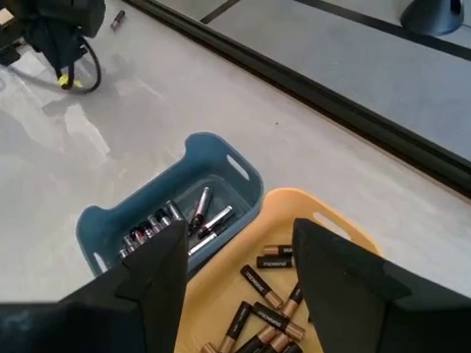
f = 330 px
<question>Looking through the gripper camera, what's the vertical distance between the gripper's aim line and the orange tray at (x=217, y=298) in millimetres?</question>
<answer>down 135</answer>
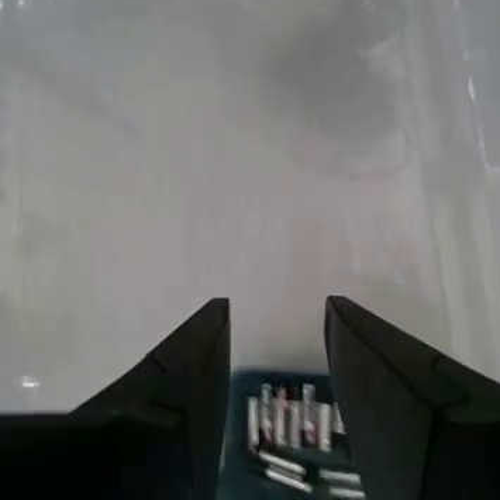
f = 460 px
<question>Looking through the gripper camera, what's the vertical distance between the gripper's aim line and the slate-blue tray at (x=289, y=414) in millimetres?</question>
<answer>down 168</answer>
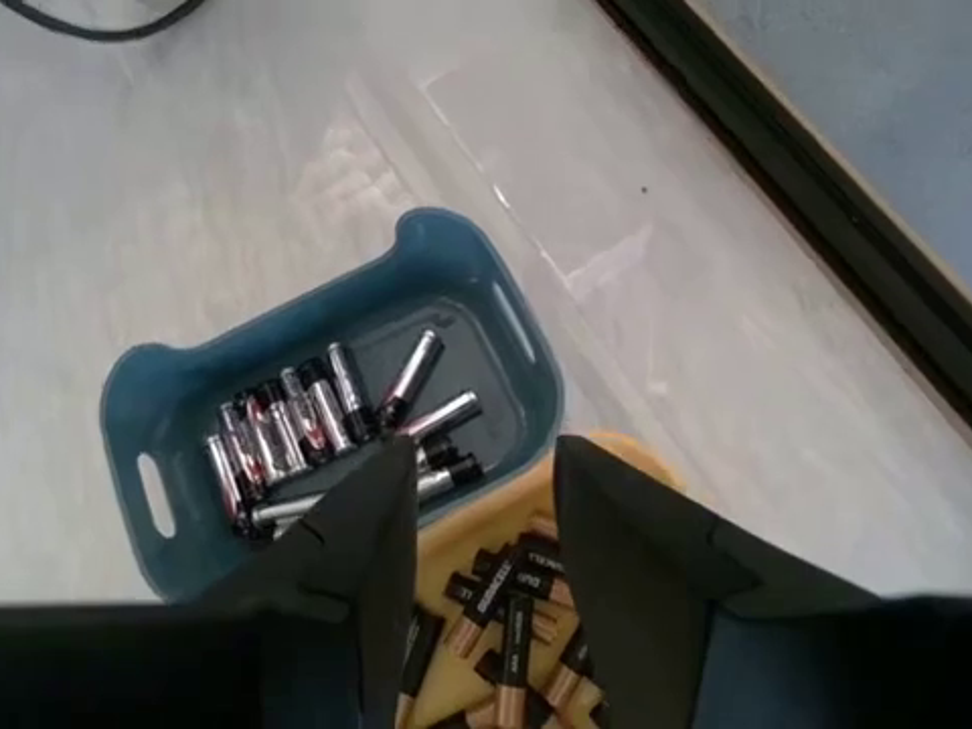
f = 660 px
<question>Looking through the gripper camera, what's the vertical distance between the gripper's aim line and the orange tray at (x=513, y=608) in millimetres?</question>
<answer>down 110</answer>
